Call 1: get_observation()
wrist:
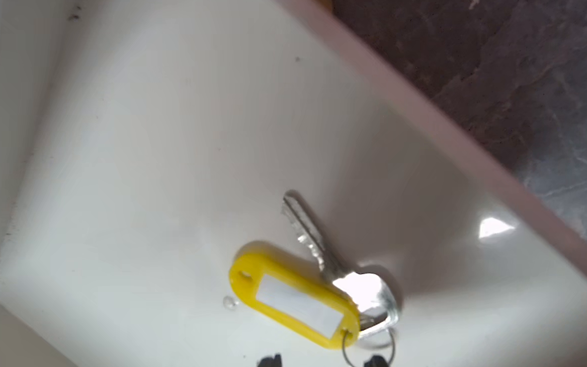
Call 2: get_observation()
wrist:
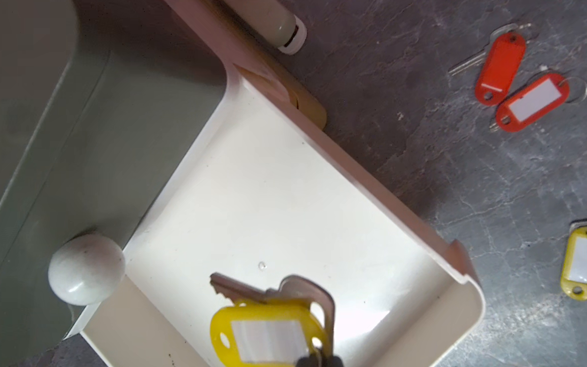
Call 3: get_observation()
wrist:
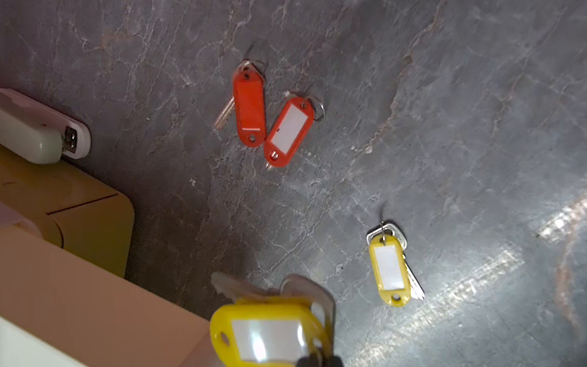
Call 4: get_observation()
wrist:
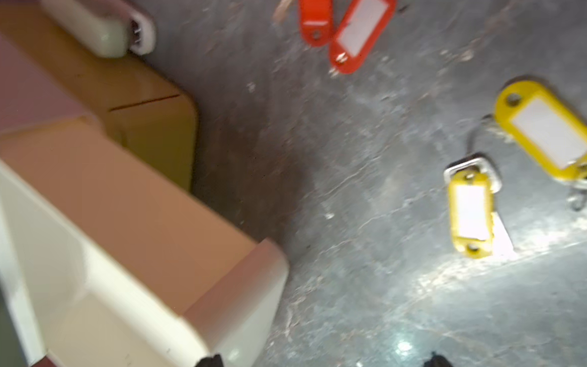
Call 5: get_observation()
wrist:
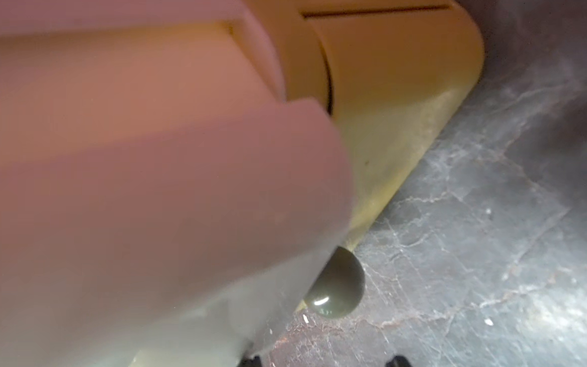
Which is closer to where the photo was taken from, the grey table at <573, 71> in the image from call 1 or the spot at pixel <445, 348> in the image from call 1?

The spot at pixel <445, 348> in the image from call 1.

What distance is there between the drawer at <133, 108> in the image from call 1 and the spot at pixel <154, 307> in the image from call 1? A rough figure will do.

0.08 metres.

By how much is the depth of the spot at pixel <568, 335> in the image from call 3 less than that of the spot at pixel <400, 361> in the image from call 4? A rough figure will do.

0.06 metres.

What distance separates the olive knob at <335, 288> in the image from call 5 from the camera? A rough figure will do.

0.14 metres.

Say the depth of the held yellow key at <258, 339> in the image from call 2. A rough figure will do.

0.10 metres.

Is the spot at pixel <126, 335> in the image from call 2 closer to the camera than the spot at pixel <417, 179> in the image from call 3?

No.

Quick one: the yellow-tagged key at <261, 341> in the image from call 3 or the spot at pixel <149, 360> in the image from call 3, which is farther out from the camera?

The spot at pixel <149, 360> in the image from call 3.

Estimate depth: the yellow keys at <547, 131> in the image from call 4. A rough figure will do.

0.14 metres.

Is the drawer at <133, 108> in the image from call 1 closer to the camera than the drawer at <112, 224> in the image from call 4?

Yes.

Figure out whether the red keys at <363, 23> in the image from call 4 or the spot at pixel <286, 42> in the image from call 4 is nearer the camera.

The red keys at <363, 23> in the image from call 4.

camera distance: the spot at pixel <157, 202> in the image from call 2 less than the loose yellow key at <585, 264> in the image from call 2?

Yes.

